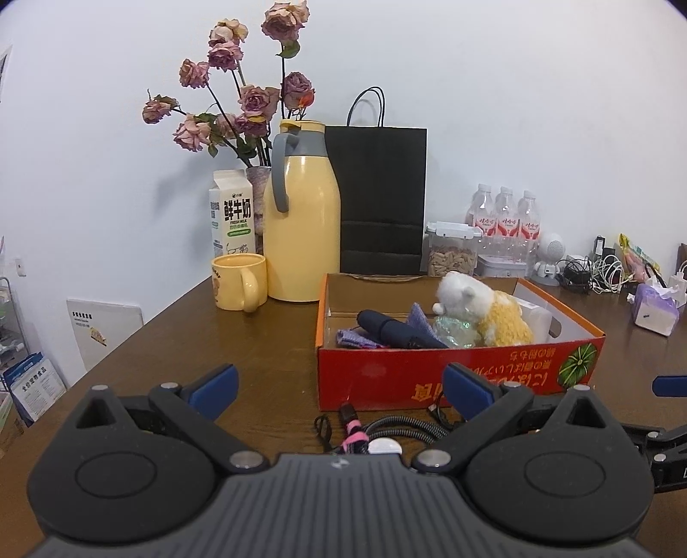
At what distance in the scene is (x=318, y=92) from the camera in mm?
667

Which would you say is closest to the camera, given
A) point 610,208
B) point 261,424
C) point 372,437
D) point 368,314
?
point 372,437

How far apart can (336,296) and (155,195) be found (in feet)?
2.143

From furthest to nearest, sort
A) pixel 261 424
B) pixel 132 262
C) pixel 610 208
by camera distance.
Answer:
pixel 132 262 > pixel 610 208 > pixel 261 424

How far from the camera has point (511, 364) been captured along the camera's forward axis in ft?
0.901

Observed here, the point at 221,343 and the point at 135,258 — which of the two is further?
the point at 135,258

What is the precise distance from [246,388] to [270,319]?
0.176 m

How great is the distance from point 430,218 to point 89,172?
106.3 cm

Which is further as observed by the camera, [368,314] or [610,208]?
[610,208]

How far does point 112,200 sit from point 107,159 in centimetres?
13.7

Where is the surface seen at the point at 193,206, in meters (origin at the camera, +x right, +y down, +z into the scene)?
(-0.398, -0.217, 0.779)

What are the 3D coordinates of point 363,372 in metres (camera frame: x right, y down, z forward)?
(0.019, 0.074, 0.272)

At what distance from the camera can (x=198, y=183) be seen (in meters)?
0.758

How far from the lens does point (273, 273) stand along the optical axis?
1.809 ft

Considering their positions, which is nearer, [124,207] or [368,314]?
[368,314]

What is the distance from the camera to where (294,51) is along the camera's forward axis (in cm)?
42.5

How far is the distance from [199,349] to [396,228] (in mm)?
444

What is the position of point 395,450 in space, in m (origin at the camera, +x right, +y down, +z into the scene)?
(0.043, 0.130, 0.231)

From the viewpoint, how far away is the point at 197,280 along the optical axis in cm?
84.4

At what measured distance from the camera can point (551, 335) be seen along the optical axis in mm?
377

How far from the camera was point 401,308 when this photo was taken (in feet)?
1.637

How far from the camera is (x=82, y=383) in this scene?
0.931 ft

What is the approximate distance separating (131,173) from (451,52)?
0.938 metres
